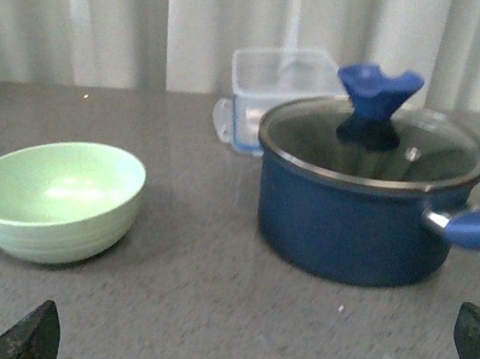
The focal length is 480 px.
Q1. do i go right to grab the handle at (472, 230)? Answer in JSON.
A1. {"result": true}

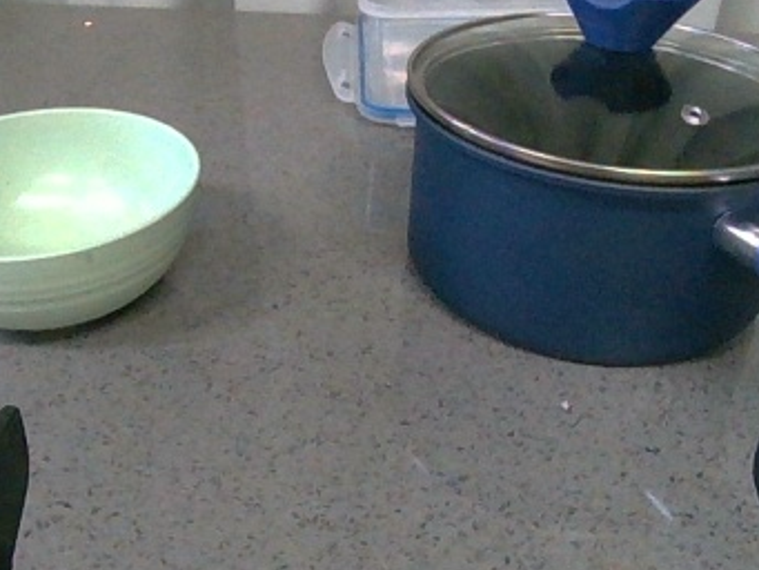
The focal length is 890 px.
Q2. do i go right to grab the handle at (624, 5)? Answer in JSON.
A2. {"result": true}

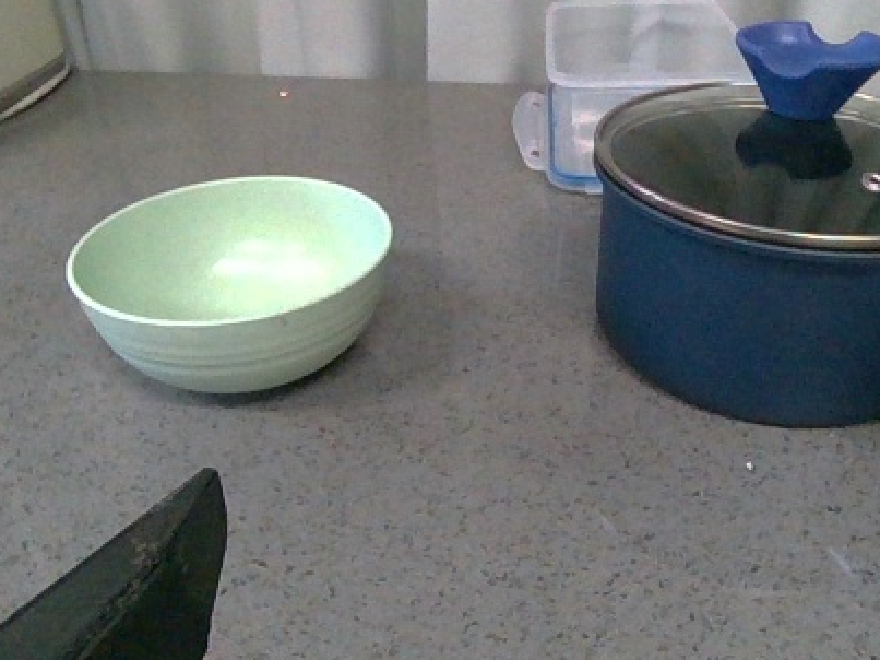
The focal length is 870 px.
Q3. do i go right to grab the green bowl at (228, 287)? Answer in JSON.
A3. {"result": false}

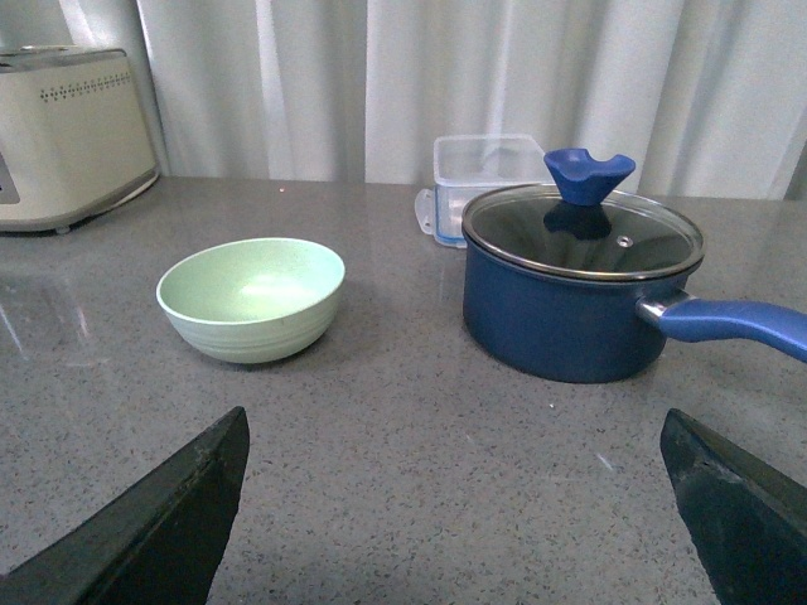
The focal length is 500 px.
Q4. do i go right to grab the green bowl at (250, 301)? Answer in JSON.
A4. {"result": false}

